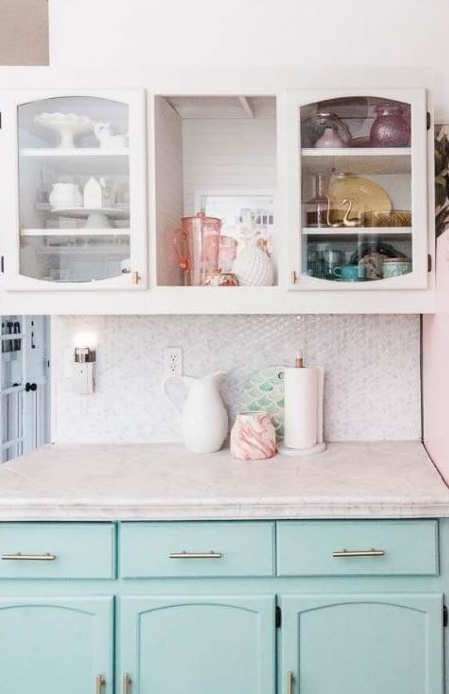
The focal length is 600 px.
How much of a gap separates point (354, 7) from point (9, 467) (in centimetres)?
201

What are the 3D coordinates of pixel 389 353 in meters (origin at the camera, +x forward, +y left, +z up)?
(2.21, -0.62, -0.02)

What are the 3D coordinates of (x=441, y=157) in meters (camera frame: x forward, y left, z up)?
(2.09, -0.78, 0.69)

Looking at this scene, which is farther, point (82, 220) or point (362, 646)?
point (82, 220)

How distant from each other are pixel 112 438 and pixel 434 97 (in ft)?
5.70

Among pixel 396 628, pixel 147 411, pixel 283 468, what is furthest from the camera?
pixel 147 411

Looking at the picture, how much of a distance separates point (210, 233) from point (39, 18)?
128cm

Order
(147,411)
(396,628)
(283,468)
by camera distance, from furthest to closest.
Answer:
(147,411), (283,468), (396,628)

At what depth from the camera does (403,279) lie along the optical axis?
1.86 m

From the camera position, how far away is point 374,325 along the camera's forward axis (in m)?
2.21

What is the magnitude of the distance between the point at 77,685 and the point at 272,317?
1.31 m

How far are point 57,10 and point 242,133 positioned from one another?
85cm

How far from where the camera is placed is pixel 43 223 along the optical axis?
2.00 metres

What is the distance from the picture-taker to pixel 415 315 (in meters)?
2.21

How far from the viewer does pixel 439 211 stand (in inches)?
82.3

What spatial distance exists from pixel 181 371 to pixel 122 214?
0.63 meters

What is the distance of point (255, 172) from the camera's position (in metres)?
2.02

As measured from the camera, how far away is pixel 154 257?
193cm

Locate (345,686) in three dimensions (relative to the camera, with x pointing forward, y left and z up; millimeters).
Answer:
(1599, -326, -911)

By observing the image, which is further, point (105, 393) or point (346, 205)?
point (105, 393)

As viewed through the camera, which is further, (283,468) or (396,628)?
(283,468)

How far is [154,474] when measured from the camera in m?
1.85

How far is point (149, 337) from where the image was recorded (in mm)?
2281
